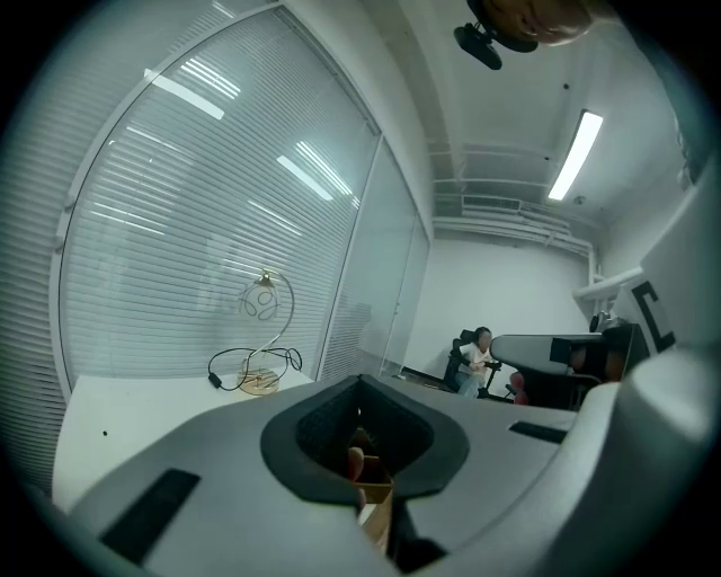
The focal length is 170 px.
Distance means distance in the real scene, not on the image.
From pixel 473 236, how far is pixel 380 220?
2.360m

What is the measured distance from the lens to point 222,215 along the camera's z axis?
0.431 m

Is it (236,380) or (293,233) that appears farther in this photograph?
(293,233)

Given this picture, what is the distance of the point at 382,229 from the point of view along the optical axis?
1.300m

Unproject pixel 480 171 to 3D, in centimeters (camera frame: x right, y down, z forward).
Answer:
(186.7, -182.8, 202.5)

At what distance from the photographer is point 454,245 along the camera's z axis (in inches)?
107.40

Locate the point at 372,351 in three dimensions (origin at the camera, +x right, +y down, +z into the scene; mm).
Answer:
(105, 586, 1531)

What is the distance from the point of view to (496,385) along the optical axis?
6.787 feet

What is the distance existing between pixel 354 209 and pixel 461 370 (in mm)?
2088

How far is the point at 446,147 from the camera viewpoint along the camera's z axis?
1.911 m

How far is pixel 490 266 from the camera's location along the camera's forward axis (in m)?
2.451

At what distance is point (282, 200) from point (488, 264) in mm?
3096

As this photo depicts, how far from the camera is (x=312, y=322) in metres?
0.866

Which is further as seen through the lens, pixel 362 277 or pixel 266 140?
pixel 362 277

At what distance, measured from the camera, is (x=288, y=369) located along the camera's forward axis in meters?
0.696

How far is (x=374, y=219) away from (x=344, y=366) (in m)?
1.099

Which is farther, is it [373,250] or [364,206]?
[373,250]
